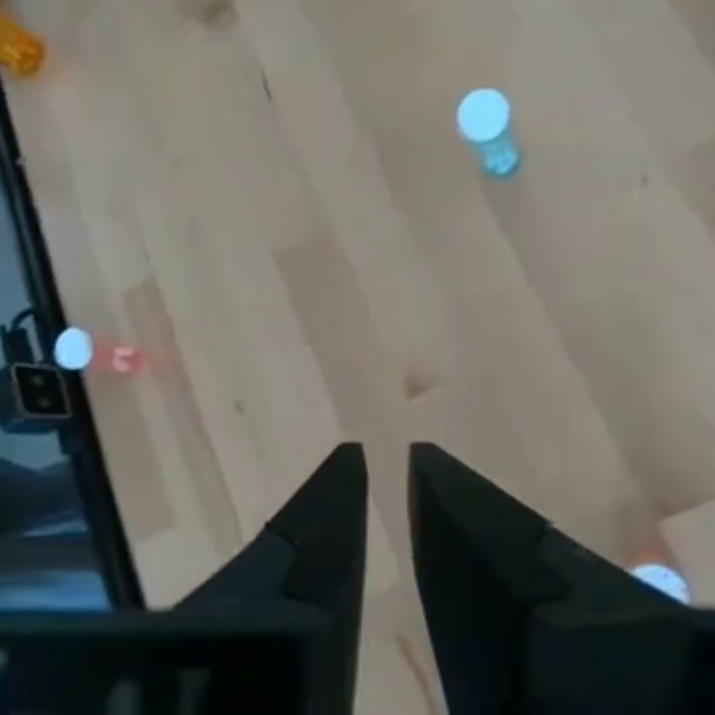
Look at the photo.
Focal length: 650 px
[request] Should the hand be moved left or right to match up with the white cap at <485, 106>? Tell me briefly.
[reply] Easy: right.
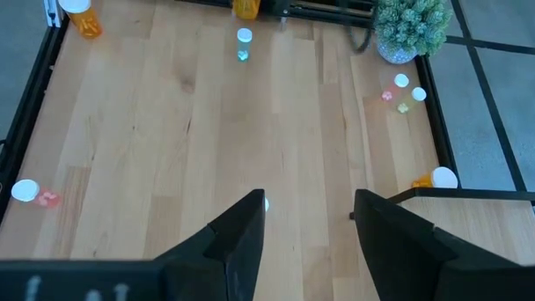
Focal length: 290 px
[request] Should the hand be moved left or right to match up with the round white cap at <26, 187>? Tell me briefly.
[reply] Easy: left.
